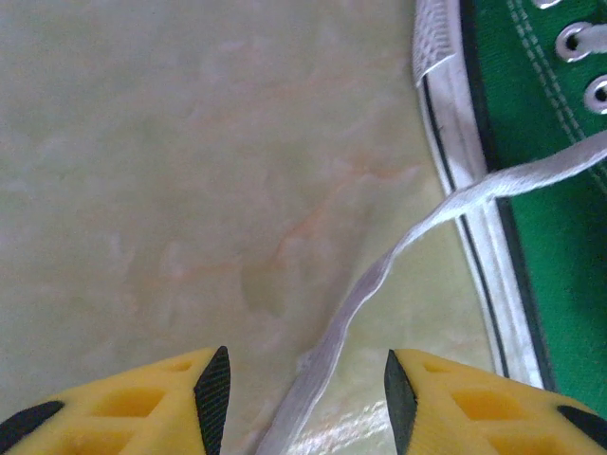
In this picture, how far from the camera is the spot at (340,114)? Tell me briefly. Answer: About 13.2 centimetres from the camera.
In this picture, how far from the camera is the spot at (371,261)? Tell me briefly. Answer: About 13.1 centimetres from the camera.
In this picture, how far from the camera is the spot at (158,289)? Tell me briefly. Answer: About 12.4 centimetres from the camera.
